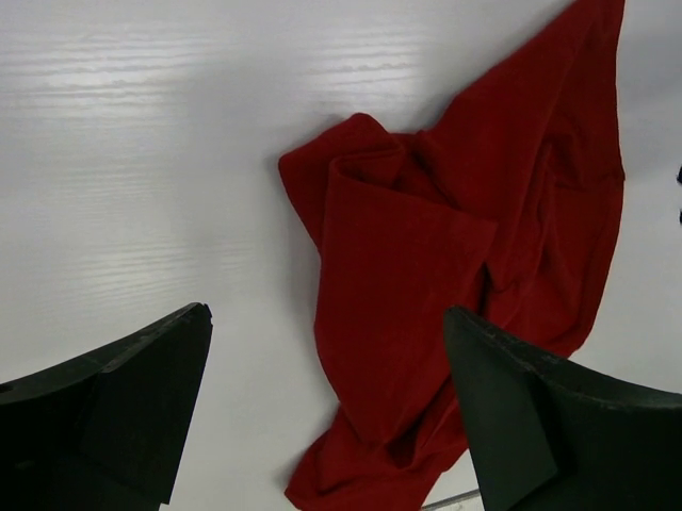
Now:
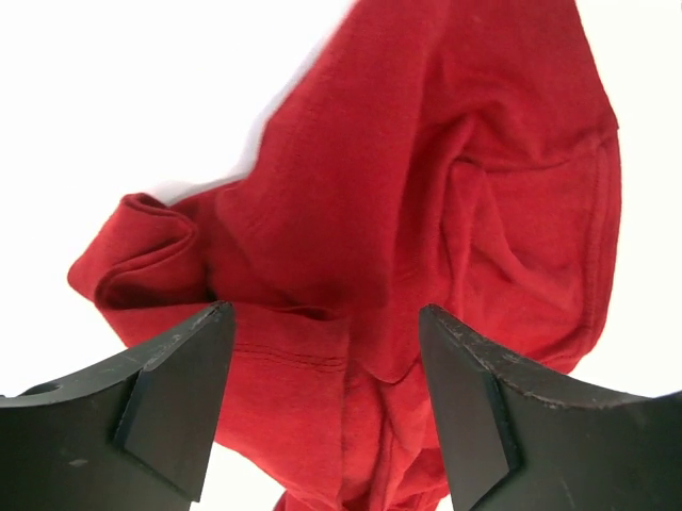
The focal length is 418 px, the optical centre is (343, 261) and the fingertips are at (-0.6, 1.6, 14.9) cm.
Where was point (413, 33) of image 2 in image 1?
[562, 66]
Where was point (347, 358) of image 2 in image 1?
[485, 257]
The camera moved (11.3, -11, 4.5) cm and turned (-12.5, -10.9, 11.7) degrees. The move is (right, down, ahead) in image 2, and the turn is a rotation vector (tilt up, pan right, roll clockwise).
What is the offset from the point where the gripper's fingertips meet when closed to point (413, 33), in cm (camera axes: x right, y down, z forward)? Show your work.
Match in image 1: (562, 66)
Lens distortion: small
With the camera's turn undone = (562, 66) rotated by (12.5, 10.9, -11.7) degrees = (654, -165)
Disparity in x = 654 - 413 = 241 px
Pixels from centre = 654 - 343 = 311 px
Depth = (focal length · move right - pixels from centre · move ahead) / disparity = (418 · 11.3 - 311 · 4.5) / 241 = (4723.4 - 1399.5) / 241 = 3323.9 / 241 = 13.8 cm
Right of the camera = (x - centre x) · depth / focal length = (413 - 343) · 13.8 / 418 = 2.3 cm
Down from the camera = (y - centre y) · depth / focal length = (33 - 261) · 13.8 / 418 = -7.5 cm
From the fingertips = (right, down, depth) - fingertips = (2.3, -7.5, 13.8) - (-0.6, 1.6, 14.9) = (2.9, -9.1, -1.1) cm
Between the fingers? no
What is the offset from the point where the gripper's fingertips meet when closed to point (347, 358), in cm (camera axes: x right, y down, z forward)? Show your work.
Match in image 1: (485, 257)
Lens distortion: small
With the camera's turn undone = (485, 257) rotated by (12.5, 10.9, -11.7) degrees = (574, 118)
Disparity in y = 118 - 358 = -240 px
Pixels from centre = 118 - 261 = -143 px
Depth = (focal length · move down - pixels from centre · move ahead) / disparity = (418 · (-11) - (-143) · 4.5) / (-240) = (-4598 - (-643.5)) / (-240) = -3954.5 / (-240) = 16.5 cm
Right of the camera = (x - centre x) · depth / focal length = (347 - 343) · 16.5 / 418 = 0.2 cm
Down from the camera = (y - centre y) · depth / focal length = (358 - 261) · 16.5 / 418 = 3.8 cm
From the fingertips = (right, down, depth) - fingertips = (0.2, 3.8, 16.5) - (-0.6, 1.6, 14.9) = (0.8, 2.2, 1.6) cm
Between the fingers? no
